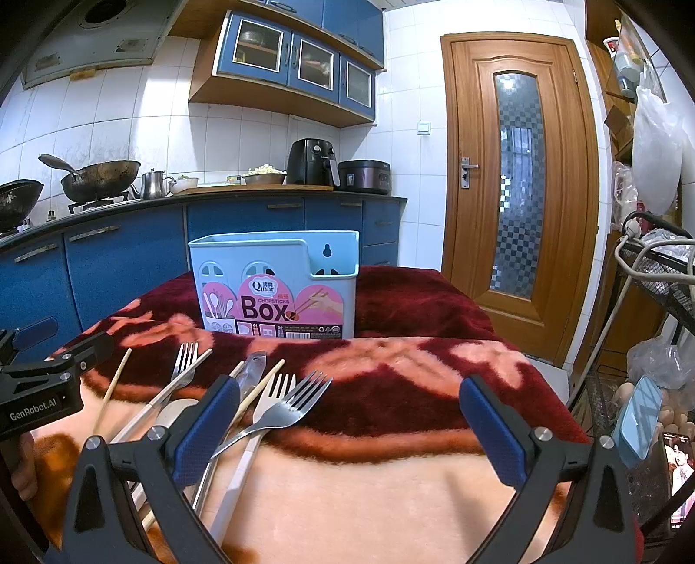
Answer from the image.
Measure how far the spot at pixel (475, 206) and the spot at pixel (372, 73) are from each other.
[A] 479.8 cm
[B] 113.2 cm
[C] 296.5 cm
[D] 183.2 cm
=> B
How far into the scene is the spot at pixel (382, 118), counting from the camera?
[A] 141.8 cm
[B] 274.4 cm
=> A
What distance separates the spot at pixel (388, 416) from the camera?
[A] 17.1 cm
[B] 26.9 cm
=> A
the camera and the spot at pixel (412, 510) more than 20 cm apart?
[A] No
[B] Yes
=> A
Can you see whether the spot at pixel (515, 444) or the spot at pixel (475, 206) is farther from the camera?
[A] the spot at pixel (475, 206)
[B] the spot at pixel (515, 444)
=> A
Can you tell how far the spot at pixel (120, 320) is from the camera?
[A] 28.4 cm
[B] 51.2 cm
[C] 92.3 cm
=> A
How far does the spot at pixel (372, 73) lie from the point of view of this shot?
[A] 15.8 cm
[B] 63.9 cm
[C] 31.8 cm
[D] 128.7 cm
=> D
